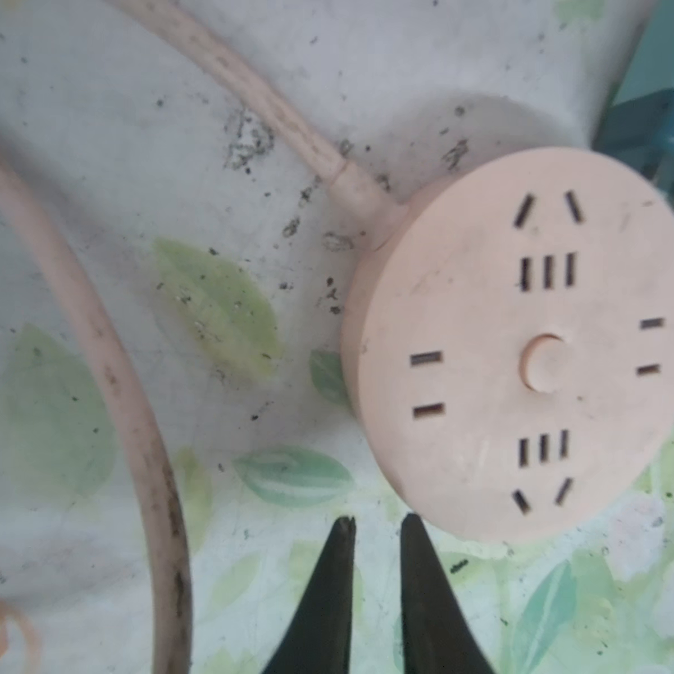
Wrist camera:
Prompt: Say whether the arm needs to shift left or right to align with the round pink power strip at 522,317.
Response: Right

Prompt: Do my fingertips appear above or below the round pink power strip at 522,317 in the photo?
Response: Below

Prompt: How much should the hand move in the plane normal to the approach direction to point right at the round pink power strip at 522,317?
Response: Right: 3.5 centimeters, then up: 4.7 centimeters

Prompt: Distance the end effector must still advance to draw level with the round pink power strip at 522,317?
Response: About 2.3 centimeters

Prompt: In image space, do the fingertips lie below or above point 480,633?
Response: Above

